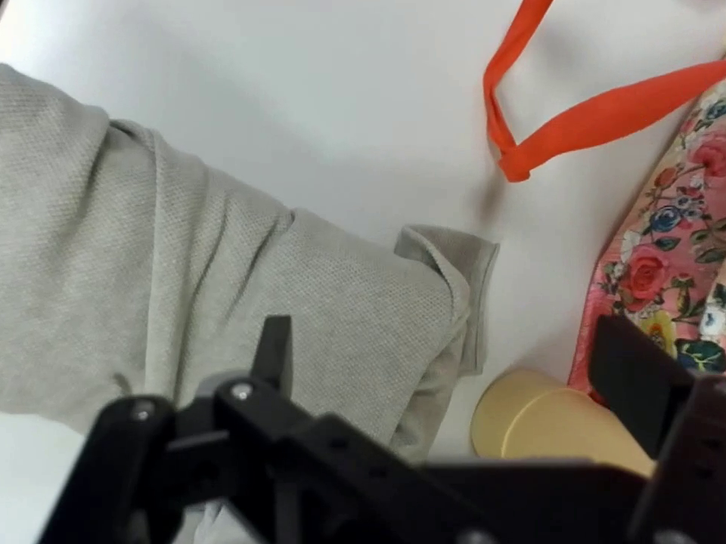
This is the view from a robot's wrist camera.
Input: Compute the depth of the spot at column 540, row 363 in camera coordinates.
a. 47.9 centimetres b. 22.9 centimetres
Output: a
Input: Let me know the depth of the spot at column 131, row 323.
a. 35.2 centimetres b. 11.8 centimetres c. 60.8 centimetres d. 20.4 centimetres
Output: a
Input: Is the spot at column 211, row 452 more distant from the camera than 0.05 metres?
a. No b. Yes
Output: b
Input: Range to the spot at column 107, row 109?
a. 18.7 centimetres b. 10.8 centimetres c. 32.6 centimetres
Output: c
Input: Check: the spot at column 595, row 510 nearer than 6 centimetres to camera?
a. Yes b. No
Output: b
